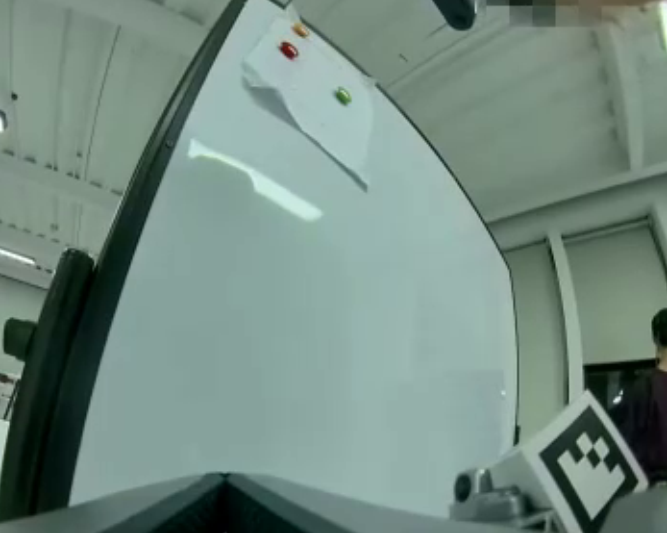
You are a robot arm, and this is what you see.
the surface at (91, 189) camera distance: 2.145 meters
the surface at (187, 76) depth: 0.234 meters
further back: the surface at (116, 341) or the surface at (285, 249): The surface at (285, 249)
farther from lens, the surface at (45, 441) or the surface at (77, 281): The surface at (77, 281)
the surface at (147, 91) camera depth: 1.542 meters
